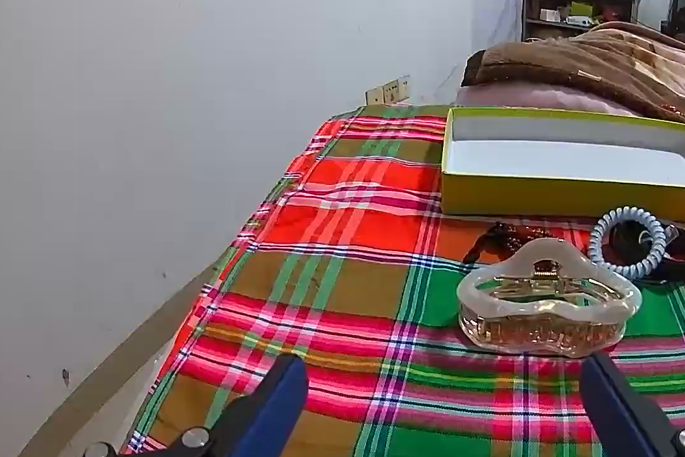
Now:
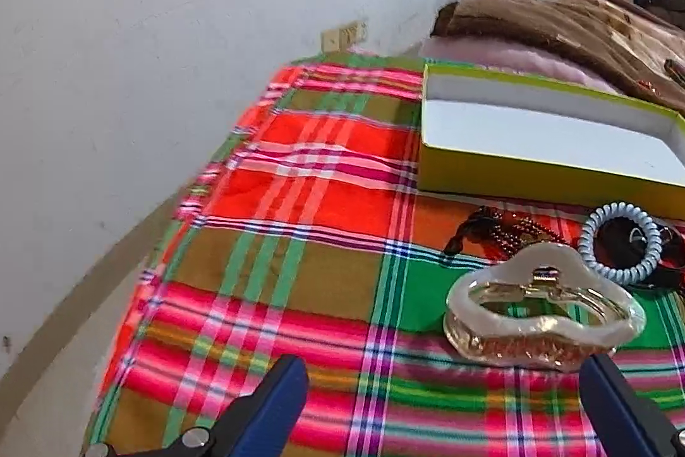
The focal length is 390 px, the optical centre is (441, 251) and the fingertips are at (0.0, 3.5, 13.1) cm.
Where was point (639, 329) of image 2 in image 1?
[635, 308]
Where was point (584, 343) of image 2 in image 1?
[581, 321]
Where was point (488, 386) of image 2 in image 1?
[498, 370]
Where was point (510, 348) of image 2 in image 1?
[517, 335]
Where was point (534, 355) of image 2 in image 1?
[540, 341]
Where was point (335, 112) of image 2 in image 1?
[372, 156]
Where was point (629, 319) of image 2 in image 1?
[623, 299]
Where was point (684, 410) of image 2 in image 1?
out of view
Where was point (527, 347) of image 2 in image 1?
[531, 332]
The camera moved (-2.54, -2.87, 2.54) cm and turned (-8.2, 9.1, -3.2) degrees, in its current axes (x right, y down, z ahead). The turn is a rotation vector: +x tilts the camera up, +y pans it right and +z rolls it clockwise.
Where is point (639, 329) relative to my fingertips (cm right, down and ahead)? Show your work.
In image 1: (635, 308)
Lens distortion: large, but it mostly cancels out here
Corrected for the turn = (635, 308) rotated by (8.2, -9.1, 3.2) degrees = (559, 258)
Shift in x = 559 - 639 = -80 px
Pixels from centre = 559 - 441 = 118 px
Depth = (focal length × move right - pixels from centre × move ahead) / shift = (390 × (-2.54) - 118 × 2.54) / (-80) = (-990.6 - 299.72) / (-80) = -1290.32 / (-80) = 16.1 cm
Right of the camera ≈ 9.2 cm
Down from the camera ≈ 3.6 cm
Offset = (right, down, depth) - fingertips = (9.2, 3.6, 16.1) - (0.0, 3.5, 13.1) = (9.2, 0.1, 3.0) cm
Would the fingertips close on that exact spot? no
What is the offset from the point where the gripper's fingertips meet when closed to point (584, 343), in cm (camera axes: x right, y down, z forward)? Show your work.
In image 1: (581, 321)
Lens distortion: small
Corrected for the turn = (581, 321) rotated by (8.2, -9.1, 3.2) degrees = (510, 268)
Shift in y = 268 - 343 = -75 px
Pixels from centre = 268 - 251 = 17 px
Depth = (focal length × move down - pixels from centre × move ahead) / shift = (390 × (-2.87) - 17 × 2.54) / (-75) = (-1119.3 - 43.18) / (-75) = -1162.48 / (-75) = 15.5 cm
Right of the camera ≈ 6.1 cm
Down from the camera ≈ 3.9 cm
Offset = (right, down, depth) - fingertips = (6.1, 3.9, 15.5) - (0.0, 3.5, 13.1) = (6.1, 0.4, 2.4) cm
Would the fingertips close on that exact spot? no
